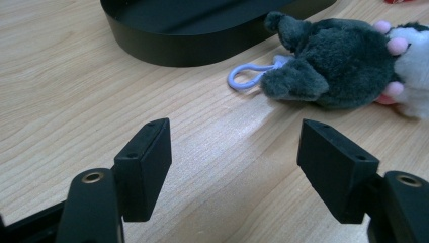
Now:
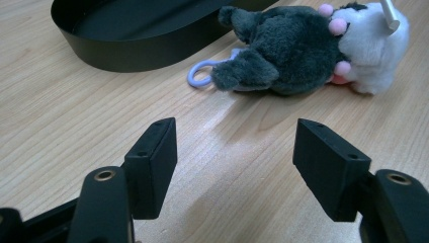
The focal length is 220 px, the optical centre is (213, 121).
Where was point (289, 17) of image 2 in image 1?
[346, 31]
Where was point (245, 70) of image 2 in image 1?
[296, 80]
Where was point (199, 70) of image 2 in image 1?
[239, 72]
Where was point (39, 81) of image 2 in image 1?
[81, 65]
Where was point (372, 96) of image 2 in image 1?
[418, 121]
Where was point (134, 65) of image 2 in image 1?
[175, 60]
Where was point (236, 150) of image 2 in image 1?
[275, 158]
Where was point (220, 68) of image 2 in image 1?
[271, 74]
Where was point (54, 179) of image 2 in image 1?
[92, 164]
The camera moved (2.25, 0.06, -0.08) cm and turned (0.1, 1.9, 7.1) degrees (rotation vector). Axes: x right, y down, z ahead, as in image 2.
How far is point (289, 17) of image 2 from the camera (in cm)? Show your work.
Same point in image 1: (346, 31)
Lens distortion: small
Corrected for the turn = (346, 31) rotated by (-0.1, -1.9, -7.1) degrees = (324, 18)
Disparity in x = 324 - 289 = 35 px
Pixels from centre = 324 - 213 = 111 px
Depth = (focal length · move right - pixels from centre · move ahead) / disparity = (220 · 2.25 - 111 · (-0.08)) / 35 = (495 - (-8.88)) / 35 = 503.88 / 35 = 14.4 cm
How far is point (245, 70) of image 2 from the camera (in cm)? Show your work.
Same point in image 1: (296, 80)
Lens distortion: small
Corrected for the turn = (296, 80) rotated by (-0.1, -1.9, -7.1) degrees = (282, 71)
Disparity in x = 282 - 245 = 37 px
Pixels from centre = 282 - 213 = 69 px
Depth = (focal length · move right - pixels from centre · move ahead) / disparity = (220 · 2.25 - 69 · (-0.08)) / 37 = (495 - (-5.52)) / 37 = 500.52 / 37 = 13.5 cm
